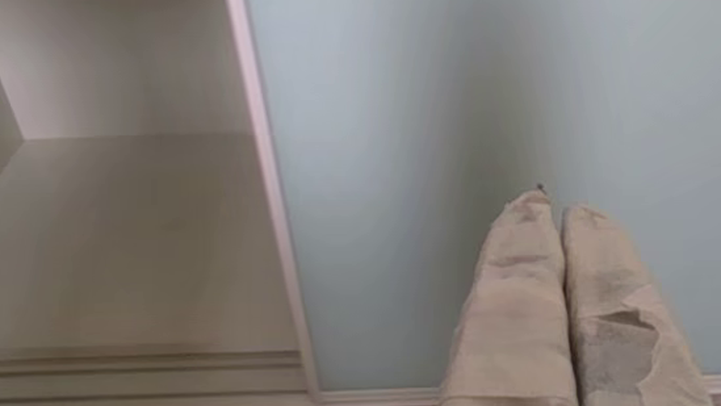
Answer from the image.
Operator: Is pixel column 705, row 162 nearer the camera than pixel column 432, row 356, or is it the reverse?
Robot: Pixel column 705, row 162.
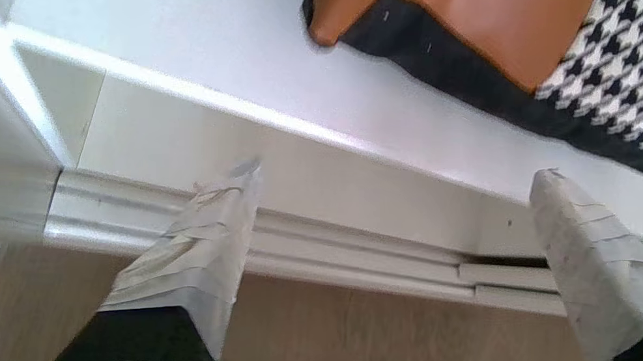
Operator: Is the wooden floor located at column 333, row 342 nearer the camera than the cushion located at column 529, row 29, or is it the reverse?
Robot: The cushion.
